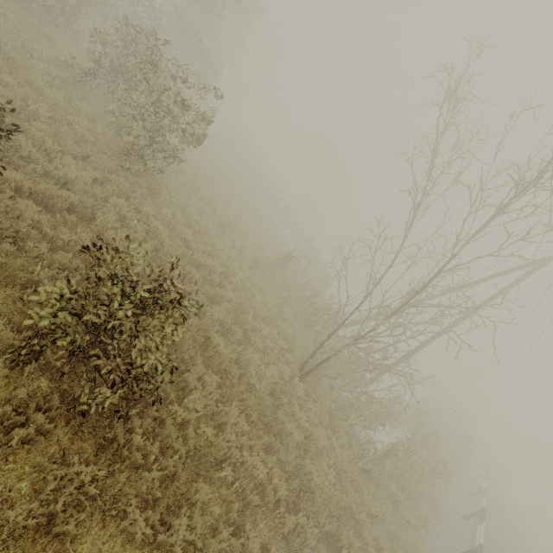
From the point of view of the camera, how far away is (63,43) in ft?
41.0

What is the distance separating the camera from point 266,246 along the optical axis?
16734 millimetres

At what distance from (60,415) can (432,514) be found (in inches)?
528

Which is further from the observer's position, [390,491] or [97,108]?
[97,108]

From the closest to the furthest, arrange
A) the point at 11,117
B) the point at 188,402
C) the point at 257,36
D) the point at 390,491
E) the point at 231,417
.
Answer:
1. the point at 188,402
2. the point at 231,417
3. the point at 11,117
4. the point at 390,491
5. the point at 257,36

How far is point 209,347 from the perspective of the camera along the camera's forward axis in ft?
24.5

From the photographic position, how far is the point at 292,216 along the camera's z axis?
2745cm

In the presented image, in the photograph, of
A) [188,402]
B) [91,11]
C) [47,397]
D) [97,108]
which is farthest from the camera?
[91,11]

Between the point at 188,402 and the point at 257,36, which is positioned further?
the point at 257,36

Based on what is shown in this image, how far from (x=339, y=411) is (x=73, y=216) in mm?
10993

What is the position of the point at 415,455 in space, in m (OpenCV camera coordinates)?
(5.35, 6.91, 10.66)

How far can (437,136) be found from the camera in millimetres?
10086

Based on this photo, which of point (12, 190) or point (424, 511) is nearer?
point (12, 190)

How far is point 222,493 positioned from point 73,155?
9.61 metres

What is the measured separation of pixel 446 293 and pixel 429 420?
8.24 metres

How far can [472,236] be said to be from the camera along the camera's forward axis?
7809 millimetres

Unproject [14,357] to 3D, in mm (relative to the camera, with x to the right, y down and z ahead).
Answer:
(-3938, 1213, 4152)
